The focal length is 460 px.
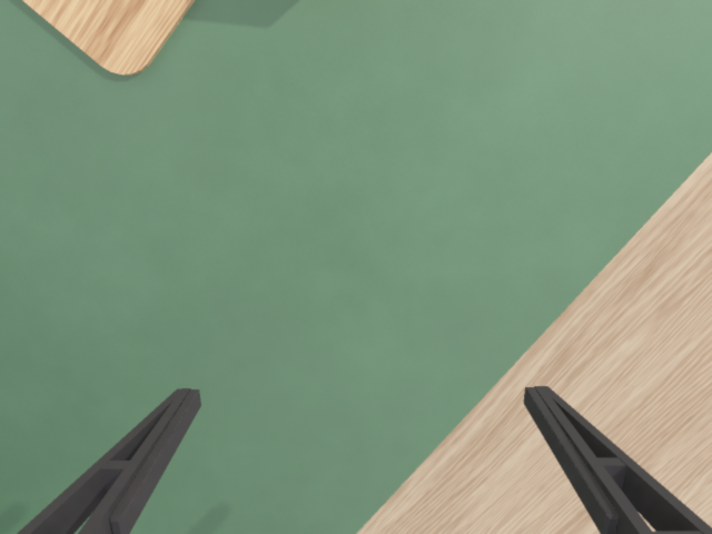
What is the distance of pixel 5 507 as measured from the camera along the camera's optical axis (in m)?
0.225

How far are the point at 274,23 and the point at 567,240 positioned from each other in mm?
142

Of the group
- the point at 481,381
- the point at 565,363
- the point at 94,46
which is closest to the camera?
the point at 94,46

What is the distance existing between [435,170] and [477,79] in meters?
0.036

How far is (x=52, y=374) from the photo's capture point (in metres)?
0.204

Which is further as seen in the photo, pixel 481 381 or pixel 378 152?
pixel 481 381

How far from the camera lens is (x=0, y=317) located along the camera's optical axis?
196 mm

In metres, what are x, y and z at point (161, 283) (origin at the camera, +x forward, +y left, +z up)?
(0.193, 0.082, -0.007)

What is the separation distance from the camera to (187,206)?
18.3 centimetres

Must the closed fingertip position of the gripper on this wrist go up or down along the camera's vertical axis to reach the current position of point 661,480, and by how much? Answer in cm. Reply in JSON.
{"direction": "down", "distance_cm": 41.9}

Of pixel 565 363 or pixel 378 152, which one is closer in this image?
pixel 378 152

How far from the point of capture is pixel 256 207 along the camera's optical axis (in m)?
0.184

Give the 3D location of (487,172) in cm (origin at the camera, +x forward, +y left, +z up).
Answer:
(18.2, -5.2, 3.7)

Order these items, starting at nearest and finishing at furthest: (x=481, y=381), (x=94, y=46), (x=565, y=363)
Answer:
1. (x=94, y=46)
2. (x=481, y=381)
3. (x=565, y=363)

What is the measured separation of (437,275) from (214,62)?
0.120 meters

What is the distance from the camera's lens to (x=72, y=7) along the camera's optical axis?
16.0 centimetres

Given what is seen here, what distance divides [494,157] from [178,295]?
14.2cm

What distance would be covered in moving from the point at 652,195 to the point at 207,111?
179 millimetres

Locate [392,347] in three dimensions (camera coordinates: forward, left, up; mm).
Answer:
(203, -16, -36)

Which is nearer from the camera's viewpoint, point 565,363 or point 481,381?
point 481,381

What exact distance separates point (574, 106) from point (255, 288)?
0.478ft

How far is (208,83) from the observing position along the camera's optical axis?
17.0cm

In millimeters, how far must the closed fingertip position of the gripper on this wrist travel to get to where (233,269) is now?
102

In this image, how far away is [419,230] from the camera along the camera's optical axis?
0.188m

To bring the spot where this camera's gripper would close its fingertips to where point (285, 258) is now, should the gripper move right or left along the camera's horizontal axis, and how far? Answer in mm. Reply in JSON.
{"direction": "left", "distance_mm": 31}

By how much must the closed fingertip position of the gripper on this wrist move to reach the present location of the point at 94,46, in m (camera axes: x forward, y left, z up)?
(0.055, 0.095, 0.109)

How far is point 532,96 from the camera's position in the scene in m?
0.173
